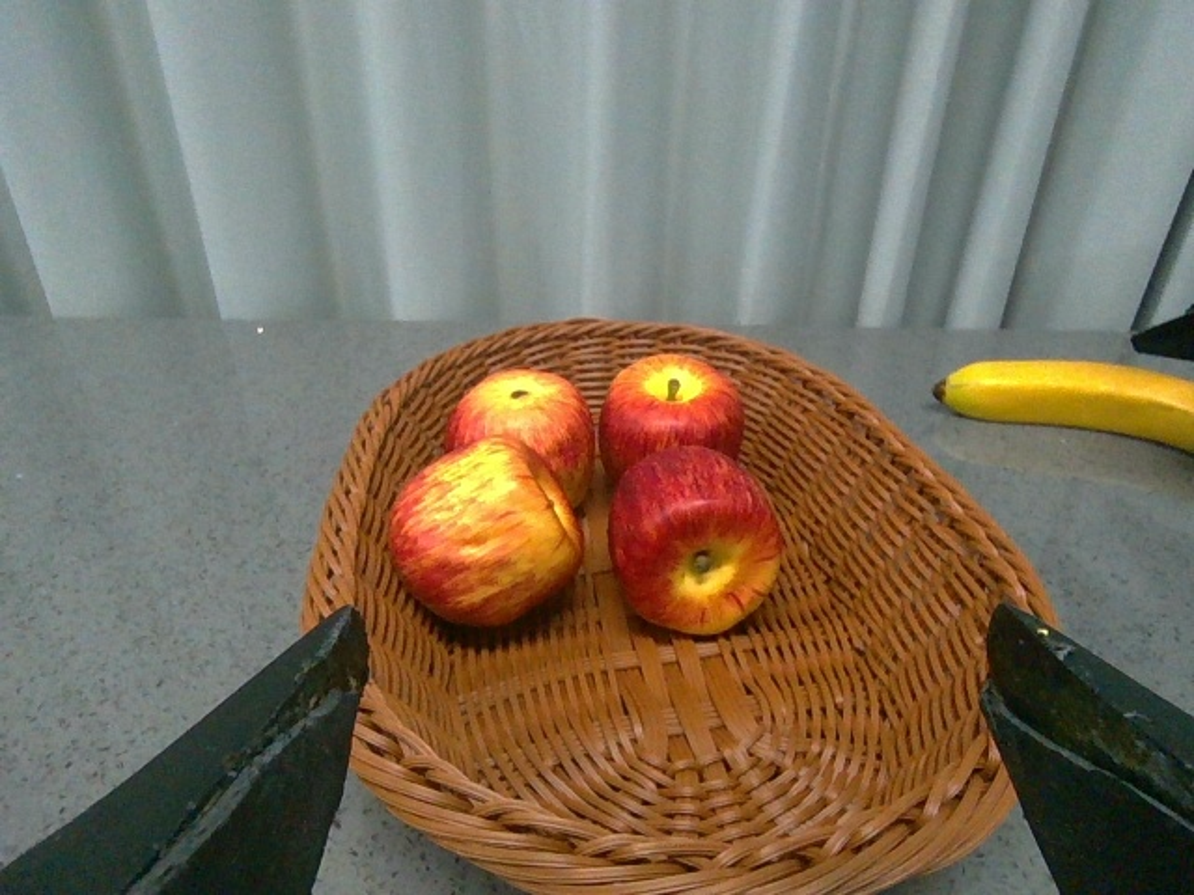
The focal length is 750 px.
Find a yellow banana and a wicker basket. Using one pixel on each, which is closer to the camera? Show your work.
Yellow banana: at (1071, 398), depth ≈ 46.2 cm
Wicker basket: at (877, 746), depth ≈ 24.4 cm
Comparison: 24.4 < 46.2
Closer to the camera: wicker basket
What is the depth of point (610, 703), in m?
0.262
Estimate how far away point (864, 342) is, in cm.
61.0
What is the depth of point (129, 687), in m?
0.278
